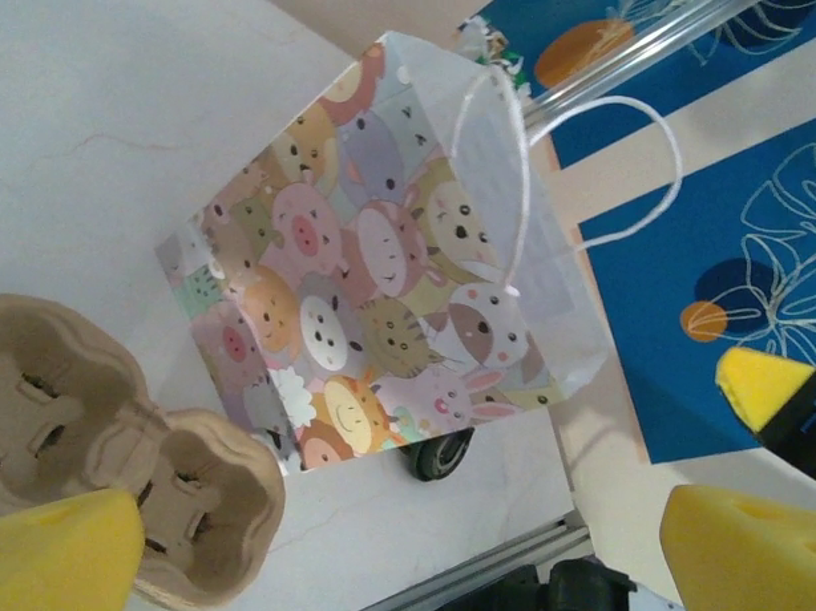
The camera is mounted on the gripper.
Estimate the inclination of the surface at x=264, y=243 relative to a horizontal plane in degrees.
90
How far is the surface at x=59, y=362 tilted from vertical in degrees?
20
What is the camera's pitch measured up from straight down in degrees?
56
